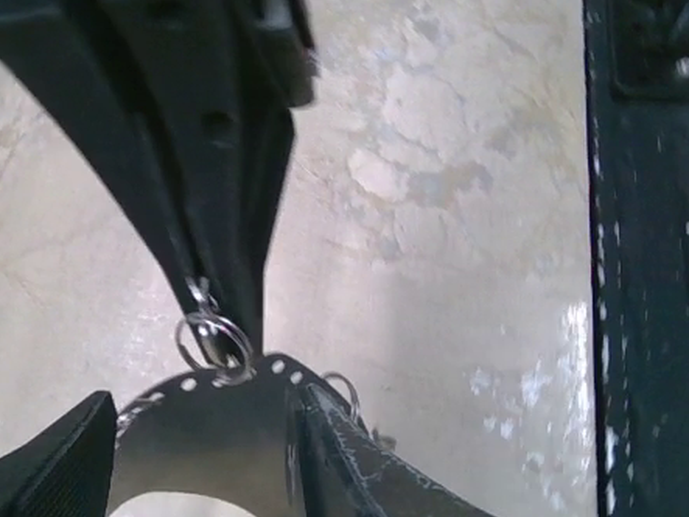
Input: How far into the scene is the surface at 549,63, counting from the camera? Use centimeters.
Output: Approximately 44.0cm
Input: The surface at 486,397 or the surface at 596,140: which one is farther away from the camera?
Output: The surface at 596,140
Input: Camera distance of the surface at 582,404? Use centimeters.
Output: Approximately 33.3cm
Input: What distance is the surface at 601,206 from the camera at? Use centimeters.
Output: Approximately 38.4cm
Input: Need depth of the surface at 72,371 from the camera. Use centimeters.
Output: Approximately 34.4cm
